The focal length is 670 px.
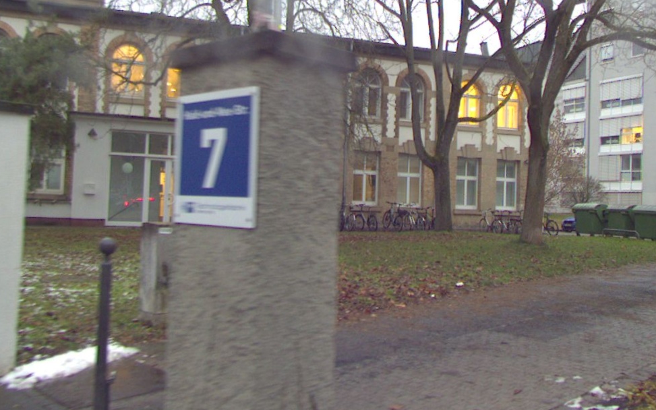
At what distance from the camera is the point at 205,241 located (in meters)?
16.3

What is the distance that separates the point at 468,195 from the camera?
30514mm

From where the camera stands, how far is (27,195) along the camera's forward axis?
15.9 ft

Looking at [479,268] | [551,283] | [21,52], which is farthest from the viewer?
[21,52]

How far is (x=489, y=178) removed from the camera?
30460 mm

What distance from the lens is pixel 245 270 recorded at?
10401 millimetres

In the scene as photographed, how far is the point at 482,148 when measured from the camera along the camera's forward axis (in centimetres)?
3034

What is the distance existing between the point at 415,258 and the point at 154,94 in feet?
52.3

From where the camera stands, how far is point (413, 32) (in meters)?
23.0

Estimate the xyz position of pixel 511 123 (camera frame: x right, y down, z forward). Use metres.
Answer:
(9.22, -3.97, 33.58)

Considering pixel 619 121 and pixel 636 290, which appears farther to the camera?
pixel 619 121

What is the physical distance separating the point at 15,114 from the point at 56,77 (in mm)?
16929

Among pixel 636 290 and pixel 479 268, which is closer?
pixel 636 290

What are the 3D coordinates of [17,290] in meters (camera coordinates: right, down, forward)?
(-3.60, 0.96, 7.78)

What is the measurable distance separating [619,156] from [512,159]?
2989 centimetres

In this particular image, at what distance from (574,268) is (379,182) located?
16.7m

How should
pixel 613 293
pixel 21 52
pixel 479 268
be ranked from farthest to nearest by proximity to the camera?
pixel 21 52, pixel 479 268, pixel 613 293

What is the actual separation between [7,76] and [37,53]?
3.48ft

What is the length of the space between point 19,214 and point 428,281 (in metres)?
6.20

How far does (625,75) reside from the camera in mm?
55882

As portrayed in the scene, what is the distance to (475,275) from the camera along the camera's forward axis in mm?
10704

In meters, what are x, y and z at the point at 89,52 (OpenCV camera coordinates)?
(-8.83, -5.41, 24.47)

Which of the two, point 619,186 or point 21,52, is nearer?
point 21,52
